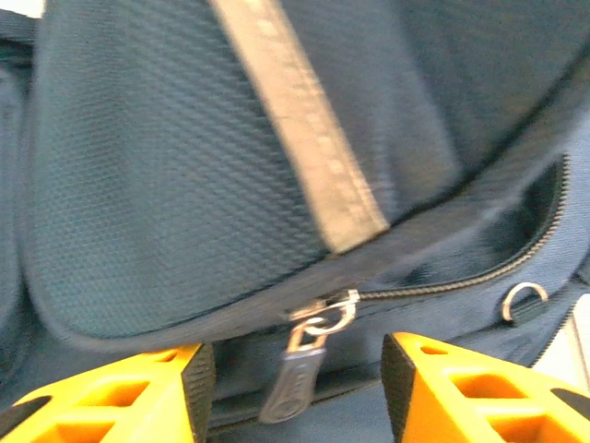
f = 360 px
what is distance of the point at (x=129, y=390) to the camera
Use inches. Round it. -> 3 inches
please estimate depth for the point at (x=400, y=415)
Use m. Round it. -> 0.08 meters
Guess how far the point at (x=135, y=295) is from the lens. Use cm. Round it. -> 9 centimeters
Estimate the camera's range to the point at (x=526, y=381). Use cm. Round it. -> 6 centimeters
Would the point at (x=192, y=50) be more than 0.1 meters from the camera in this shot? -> no
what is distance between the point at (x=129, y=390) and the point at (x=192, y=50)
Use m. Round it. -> 0.07 meters
